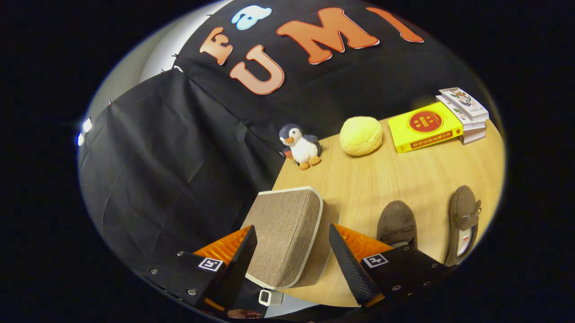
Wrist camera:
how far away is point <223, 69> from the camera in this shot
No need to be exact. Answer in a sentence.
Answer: Point <223, 69> is at a depth of 639 millimeters.
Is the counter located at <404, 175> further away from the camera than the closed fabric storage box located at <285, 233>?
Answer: Yep
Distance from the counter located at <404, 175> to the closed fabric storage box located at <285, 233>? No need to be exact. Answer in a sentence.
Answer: A straight line from the closed fabric storage box located at <285, 233> to the counter located at <404, 175> would be 376 millimeters long.
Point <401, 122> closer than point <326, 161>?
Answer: Yep
